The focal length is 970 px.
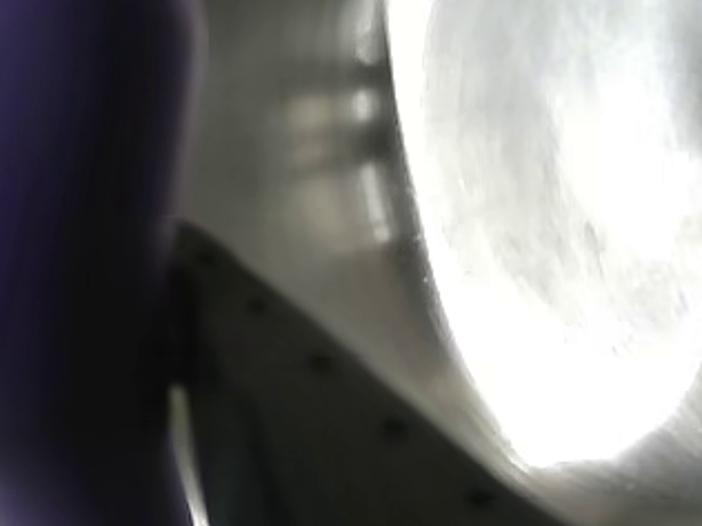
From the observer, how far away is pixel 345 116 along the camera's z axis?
248 millimetres

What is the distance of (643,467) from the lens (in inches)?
8.91

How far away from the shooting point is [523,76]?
0.233 meters

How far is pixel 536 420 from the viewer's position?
0.800 ft

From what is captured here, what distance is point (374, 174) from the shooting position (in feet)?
0.832

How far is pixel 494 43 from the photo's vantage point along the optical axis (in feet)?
0.767

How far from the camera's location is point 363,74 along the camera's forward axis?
24.7 centimetres

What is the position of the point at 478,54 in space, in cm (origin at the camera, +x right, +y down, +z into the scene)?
(3.4, -5.3, 23.7)

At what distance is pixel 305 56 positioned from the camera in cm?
23.7

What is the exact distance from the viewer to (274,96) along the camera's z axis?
0.236 metres
